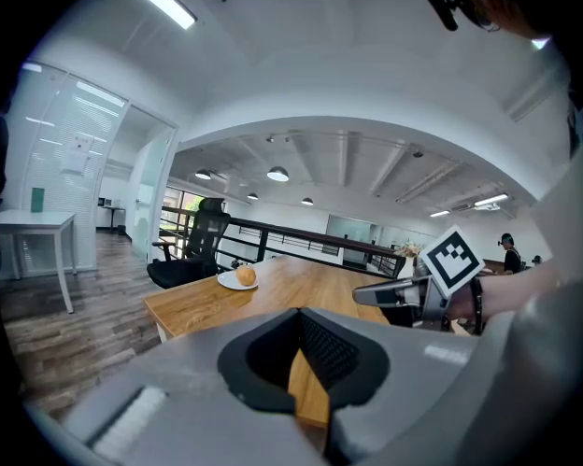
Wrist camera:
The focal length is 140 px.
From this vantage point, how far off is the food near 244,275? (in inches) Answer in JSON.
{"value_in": 18.0}

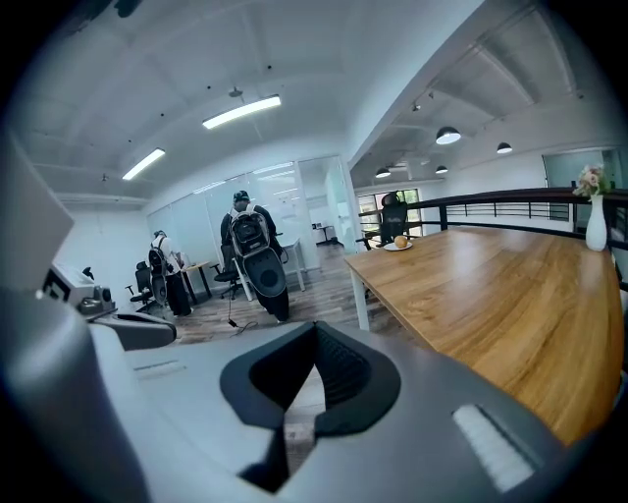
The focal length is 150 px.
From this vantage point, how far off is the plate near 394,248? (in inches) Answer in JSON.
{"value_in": 29.7}

